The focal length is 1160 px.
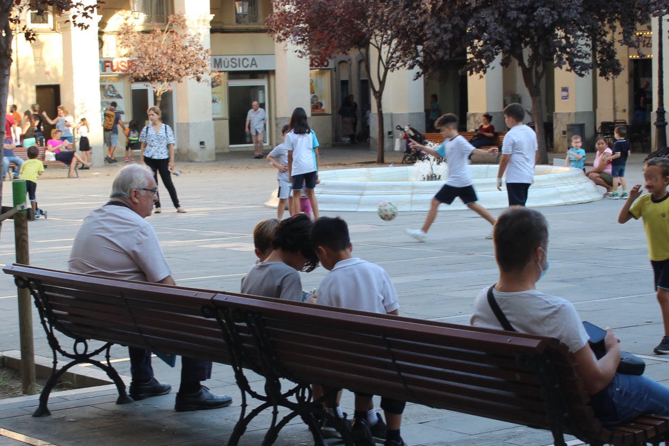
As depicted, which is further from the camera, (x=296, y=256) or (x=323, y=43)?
(x=323, y=43)

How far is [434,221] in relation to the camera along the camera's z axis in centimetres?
1708

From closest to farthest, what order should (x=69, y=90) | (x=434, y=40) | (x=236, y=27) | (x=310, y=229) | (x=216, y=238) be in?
(x=310, y=229) → (x=216, y=238) → (x=434, y=40) → (x=69, y=90) → (x=236, y=27)

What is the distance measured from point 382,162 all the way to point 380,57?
370 cm

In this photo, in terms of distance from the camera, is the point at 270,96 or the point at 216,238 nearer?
the point at 216,238

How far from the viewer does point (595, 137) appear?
122 ft

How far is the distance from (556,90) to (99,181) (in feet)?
50.5

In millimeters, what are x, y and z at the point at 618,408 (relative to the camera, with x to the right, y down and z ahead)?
(1076, 703, 4361)

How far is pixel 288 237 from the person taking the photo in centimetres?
588

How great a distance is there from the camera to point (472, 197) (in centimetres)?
1430

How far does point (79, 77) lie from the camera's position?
34.1 m

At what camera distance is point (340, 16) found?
106ft

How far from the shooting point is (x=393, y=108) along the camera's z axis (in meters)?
39.2

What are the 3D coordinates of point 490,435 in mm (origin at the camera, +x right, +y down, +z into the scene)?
(790, 1073, 5874)

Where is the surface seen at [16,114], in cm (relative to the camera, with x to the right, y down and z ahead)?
(-923, -317, 3420)

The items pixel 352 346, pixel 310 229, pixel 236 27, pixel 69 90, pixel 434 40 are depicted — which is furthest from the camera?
pixel 236 27

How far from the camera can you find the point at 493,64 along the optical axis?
3804cm

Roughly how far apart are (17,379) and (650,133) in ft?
106

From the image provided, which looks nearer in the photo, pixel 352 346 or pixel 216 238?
pixel 352 346

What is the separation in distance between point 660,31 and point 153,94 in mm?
16998

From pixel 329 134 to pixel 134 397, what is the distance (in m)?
36.7

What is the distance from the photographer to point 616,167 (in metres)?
20.6

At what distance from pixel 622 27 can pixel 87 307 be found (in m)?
27.3
